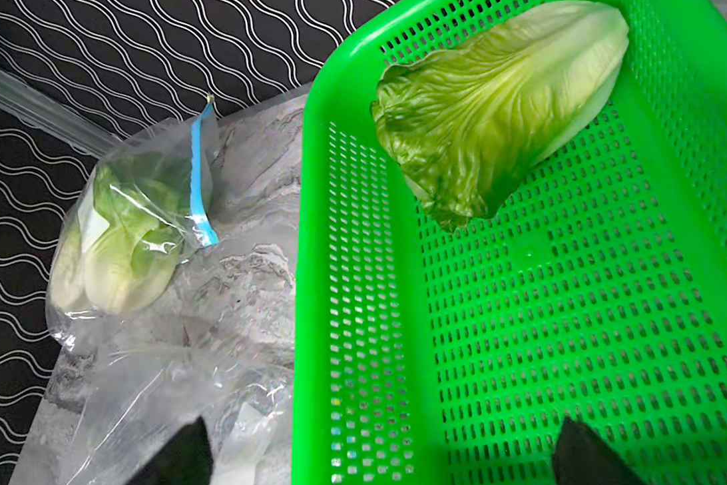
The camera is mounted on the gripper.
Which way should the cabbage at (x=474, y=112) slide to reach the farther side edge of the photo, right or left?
Left
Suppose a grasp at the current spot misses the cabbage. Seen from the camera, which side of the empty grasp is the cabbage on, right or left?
Right
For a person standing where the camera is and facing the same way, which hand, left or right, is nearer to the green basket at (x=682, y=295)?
Right
